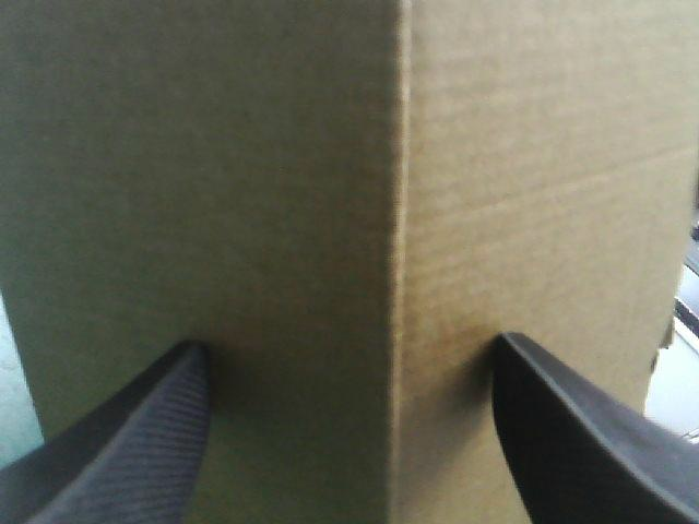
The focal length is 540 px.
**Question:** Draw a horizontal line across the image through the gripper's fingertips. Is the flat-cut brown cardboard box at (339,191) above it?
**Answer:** yes

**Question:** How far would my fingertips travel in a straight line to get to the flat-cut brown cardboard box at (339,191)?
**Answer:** 4.8 cm

